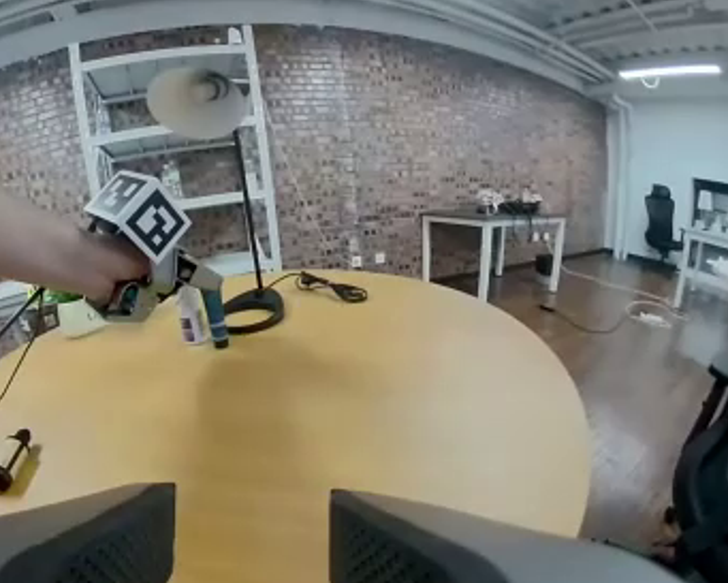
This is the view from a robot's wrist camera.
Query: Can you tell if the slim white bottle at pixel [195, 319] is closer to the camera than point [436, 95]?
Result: Yes.
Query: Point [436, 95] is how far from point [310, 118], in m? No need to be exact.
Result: 1.33 metres.
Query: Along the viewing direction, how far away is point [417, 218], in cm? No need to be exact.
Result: 314 centimetres.
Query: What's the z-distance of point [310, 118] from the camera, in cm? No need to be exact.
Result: 245 centimetres.
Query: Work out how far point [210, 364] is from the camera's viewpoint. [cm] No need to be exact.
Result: 41 centimetres.
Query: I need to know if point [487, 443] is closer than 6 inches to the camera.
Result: No.
